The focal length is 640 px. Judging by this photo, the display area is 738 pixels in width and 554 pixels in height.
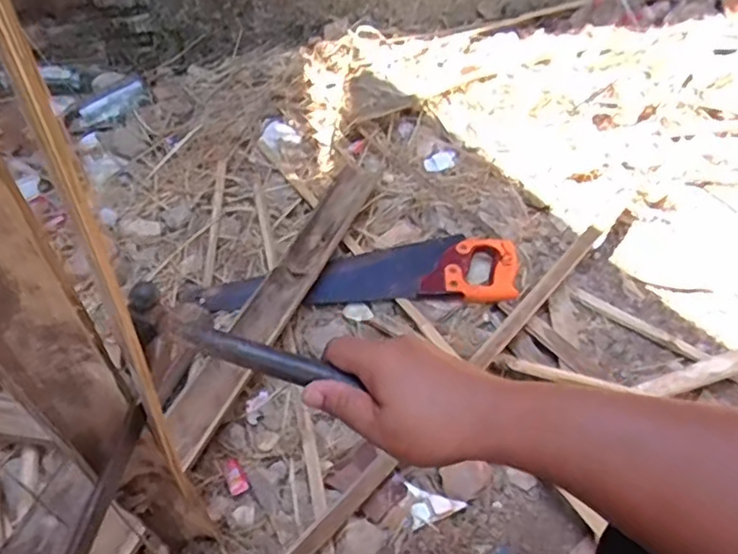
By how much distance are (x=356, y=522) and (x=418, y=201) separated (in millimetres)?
551

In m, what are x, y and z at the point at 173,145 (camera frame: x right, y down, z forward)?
(-0.368, -0.247, 1.207)

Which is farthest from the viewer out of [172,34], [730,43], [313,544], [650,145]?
[730,43]

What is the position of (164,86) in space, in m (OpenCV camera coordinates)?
(-0.425, -0.396, 1.335)

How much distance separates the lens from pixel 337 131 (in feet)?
3.986

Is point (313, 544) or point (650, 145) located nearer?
point (313, 544)

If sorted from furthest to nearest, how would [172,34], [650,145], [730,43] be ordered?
1. [730,43]
2. [172,34]
3. [650,145]

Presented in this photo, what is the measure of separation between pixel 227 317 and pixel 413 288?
278mm

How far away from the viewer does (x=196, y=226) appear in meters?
1.062

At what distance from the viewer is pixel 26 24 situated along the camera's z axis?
1.265m

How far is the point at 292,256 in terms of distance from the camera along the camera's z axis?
977 mm

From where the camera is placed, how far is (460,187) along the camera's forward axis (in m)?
1.124

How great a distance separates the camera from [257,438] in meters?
0.840

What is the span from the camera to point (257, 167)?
1159mm

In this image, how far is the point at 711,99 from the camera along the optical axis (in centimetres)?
133.1

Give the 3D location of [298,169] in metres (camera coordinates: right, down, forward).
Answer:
(-0.128, -0.195, 1.168)

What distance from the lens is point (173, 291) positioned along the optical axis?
97.6 centimetres

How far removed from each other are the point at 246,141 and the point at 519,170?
509 millimetres

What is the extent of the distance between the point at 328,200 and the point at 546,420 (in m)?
0.757

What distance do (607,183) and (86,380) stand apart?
958 mm

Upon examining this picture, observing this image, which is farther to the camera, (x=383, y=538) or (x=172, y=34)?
(x=172, y=34)

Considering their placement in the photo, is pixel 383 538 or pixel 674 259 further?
pixel 674 259

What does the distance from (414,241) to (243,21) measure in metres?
0.671
